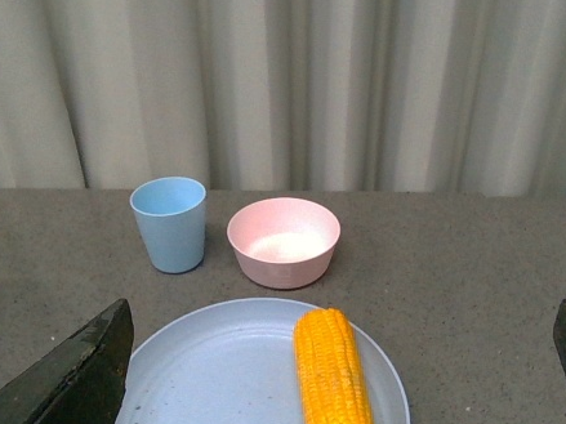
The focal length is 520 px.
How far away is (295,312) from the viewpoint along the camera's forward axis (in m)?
0.462

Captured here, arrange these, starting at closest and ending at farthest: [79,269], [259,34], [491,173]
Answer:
[79,269] < [259,34] < [491,173]

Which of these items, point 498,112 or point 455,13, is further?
point 498,112

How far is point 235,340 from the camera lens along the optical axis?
0.456 metres

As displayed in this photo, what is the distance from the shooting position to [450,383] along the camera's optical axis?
42.2 centimetres

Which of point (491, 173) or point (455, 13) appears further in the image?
point (491, 173)

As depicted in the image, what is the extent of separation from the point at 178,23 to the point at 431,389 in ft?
1.559

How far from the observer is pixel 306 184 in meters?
0.736

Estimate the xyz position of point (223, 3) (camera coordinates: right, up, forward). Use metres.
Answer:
(-0.070, 0.247, 0.600)

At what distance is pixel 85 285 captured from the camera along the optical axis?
0.539 m

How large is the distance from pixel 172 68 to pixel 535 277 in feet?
1.560

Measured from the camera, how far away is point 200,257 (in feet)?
1.831

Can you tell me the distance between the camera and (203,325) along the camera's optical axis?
0.455 m

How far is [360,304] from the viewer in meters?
0.503

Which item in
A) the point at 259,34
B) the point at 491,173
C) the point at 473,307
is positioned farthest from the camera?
the point at 491,173

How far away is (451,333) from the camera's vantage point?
46.8 centimetres

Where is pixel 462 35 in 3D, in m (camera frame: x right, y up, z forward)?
(0.213, 0.211, 0.600)

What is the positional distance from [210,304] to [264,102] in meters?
0.271

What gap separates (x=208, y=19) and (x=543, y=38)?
0.395 m

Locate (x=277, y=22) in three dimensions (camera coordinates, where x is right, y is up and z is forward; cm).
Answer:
(-0.6, 22.5, 60.2)

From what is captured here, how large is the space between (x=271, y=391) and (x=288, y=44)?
41.1cm

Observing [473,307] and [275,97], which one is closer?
[473,307]

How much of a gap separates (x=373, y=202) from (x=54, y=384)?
2.016 ft
